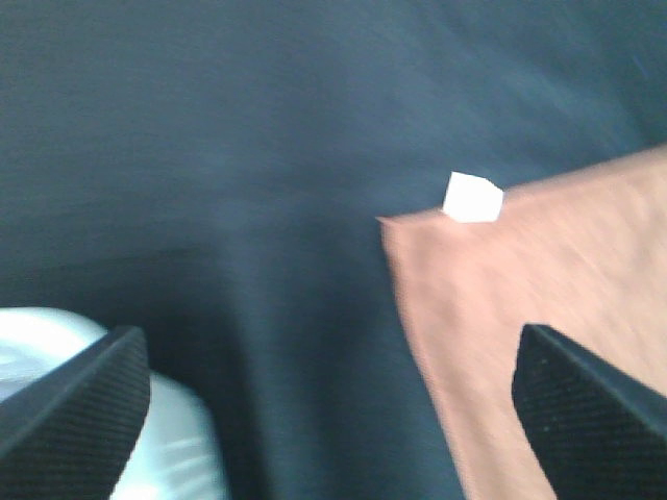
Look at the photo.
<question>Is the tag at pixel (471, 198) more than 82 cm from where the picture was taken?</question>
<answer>no</answer>
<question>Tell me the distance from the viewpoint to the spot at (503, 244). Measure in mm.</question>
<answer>approx. 406 mm</answer>
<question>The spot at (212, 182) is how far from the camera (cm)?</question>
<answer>approx. 42.1 cm</answer>
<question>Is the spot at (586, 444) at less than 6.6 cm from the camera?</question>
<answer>no</answer>
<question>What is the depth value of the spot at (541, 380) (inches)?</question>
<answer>approx. 4.3 in</answer>
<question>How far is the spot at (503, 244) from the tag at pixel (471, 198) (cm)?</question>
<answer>approx. 4.4 cm</answer>
